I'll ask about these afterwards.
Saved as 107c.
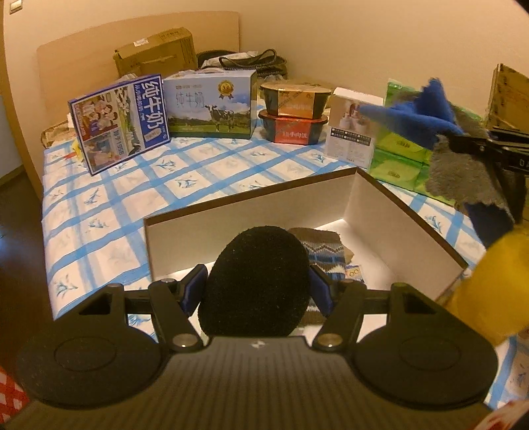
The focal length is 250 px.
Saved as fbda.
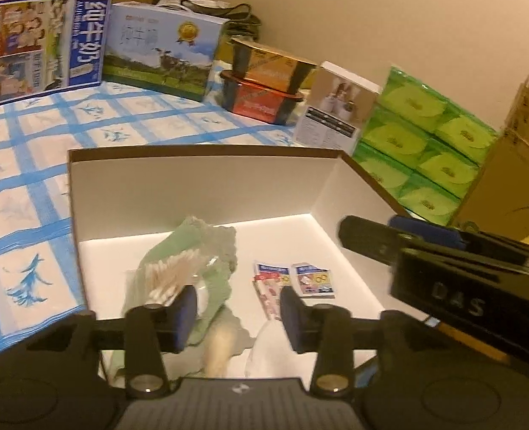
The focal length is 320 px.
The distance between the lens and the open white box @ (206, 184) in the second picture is 34.0 centimeters.
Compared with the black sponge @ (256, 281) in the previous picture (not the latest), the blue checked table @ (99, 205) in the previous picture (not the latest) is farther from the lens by 34.7 centimeters.
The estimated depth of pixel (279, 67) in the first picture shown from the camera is 125.7 centimeters.
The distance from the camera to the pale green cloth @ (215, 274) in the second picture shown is 28.4 centimeters.
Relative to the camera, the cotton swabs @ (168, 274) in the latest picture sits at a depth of 25.9 centimeters.
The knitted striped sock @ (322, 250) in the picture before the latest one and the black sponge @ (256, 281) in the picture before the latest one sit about 23.0 centimeters from each other.
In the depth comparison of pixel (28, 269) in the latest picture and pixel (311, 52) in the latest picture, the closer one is pixel (28, 269) in the latest picture.
